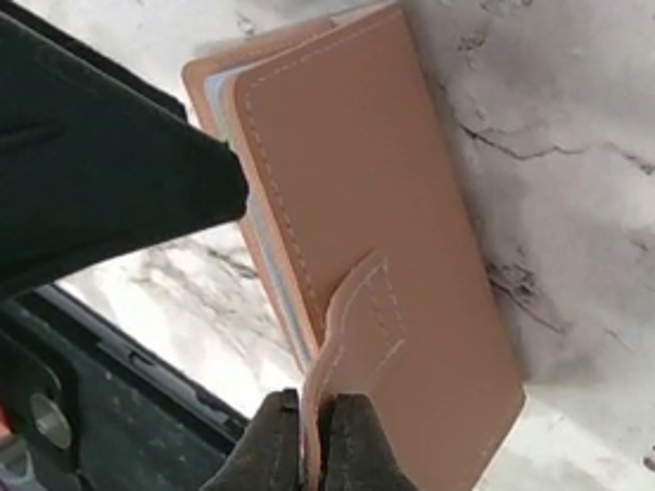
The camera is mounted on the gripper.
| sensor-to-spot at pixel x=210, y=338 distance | 34.0 cm |
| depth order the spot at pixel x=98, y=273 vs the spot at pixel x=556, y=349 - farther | the spot at pixel x=98, y=273 |
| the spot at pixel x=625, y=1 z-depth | 18.4 cm |
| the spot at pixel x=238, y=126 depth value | 15.9 cm |
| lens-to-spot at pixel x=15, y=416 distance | 48.4 cm |
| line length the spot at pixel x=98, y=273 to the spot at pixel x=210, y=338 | 6.4 cm |
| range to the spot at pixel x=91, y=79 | 15.2 cm |
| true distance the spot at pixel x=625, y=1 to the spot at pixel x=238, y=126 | 8.3 cm |
